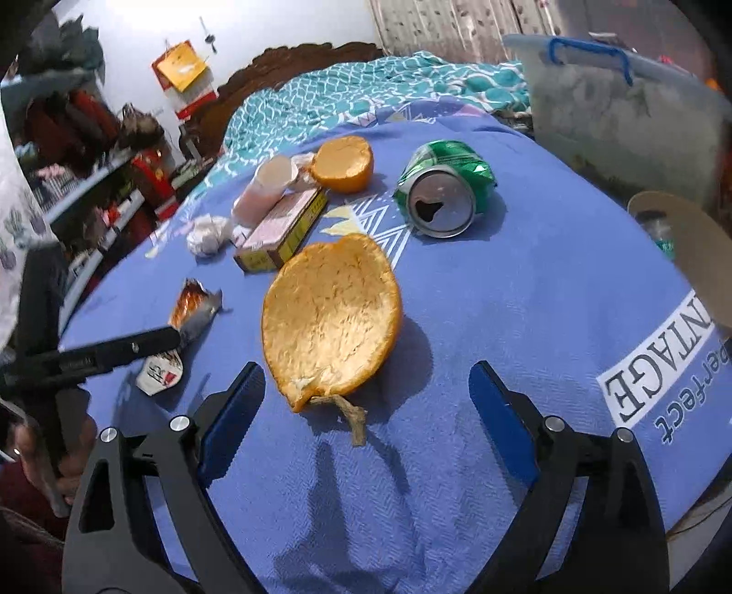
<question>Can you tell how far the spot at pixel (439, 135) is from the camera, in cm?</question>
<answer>40.1 centimeters.</answer>
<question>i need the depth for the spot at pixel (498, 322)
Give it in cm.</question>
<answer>15.5 centimeters.</answer>
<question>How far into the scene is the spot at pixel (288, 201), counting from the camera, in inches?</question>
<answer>12.3 inches.</answer>
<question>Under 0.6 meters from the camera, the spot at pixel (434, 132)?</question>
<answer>Yep.</answer>
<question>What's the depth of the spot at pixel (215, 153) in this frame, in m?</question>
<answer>1.768 meters.</answer>
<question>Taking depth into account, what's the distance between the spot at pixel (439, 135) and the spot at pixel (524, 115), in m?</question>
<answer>0.283 meters.</answer>
